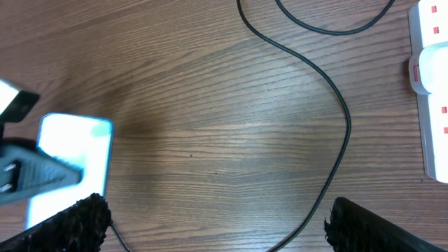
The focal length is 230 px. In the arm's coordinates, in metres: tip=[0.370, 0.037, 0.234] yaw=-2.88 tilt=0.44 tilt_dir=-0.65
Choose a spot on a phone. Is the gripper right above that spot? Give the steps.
Phone: at (75, 136)
Where the gripper would land: (269, 135)
Error right in the picture ≈ -0.213 m
Error up in the picture ≈ 0.005 m
Picture right, in the arm's axes = (cos(yaw), sin(yaw)) = (cos(-2.88), sin(-2.88)) = (-0.966, -0.259)
Picture up, in the arm's axes = (-sin(yaw), cos(yaw)) = (0.259, -0.966)
Move = error right × picture right + error up × picture up = -0.213 × (-0.966, -0.259) + 0.005 × (0.259, -0.966) = (0.207, 0.050) m
Target = tip + move = (0.370, 0.037) + (0.207, 0.050) = (0.577, 0.087) m
Length of the move = √(0.207² + 0.050²) = 0.213 m
Lined up (within 0.02 m)? 0.213 ≥ 0.02, so no
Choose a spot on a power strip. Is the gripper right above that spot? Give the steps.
Power strip: at (428, 14)
Where the gripper would land: (269, 135)
Error right in the picture ≈ 0.166 m
Error up in the picture ≈ 0.142 m
Picture right, in the arm's axes = (cos(yaw), sin(yaw)) = (cos(-2.88), sin(-2.88)) = (-0.966, -0.259)
Picture up, in the arm's axes = (-sin(yaw), cos(yaw)) = (0.259, -0.966)
Move = error right × picture right + error up × picture up = 0.166 × (-0.966, -0.259) + 0.142 × (0.259, -0.966) = (-0.124, -0.180) m
Target = tip + move = (0.370, 0.037) + (-0.124, -0.180) = (0.246, -0.143) m
Length of the move = √((-0.124)² + (-0.180)²) = 0.219 m
Lined up (within 0.02 m)? 0.219 ≥ 0.02, so no
